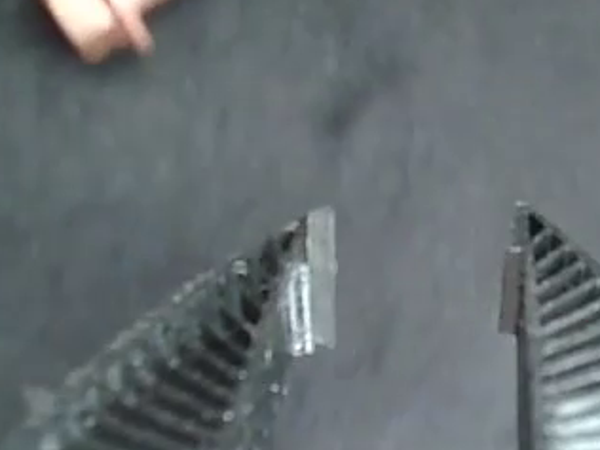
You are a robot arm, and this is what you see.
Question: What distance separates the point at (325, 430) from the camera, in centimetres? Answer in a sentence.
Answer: The point at (325, 430) sits about 16.8 centimetres away.

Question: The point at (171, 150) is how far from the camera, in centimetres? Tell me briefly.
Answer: Maybe 15.2 centimetres.

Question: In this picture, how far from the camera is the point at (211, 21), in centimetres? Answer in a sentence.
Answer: It's 14.8 centimetres away.

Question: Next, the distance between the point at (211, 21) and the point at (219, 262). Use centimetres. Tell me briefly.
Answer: About 4.3 centimetres.

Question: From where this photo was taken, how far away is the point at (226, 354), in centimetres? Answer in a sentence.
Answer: That's 10.7 centimetres.

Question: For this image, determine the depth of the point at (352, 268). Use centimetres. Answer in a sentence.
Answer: I'd say 16.2 centimetres.

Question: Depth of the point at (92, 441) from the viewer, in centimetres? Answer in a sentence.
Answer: The depth is 9.4 centimetres.

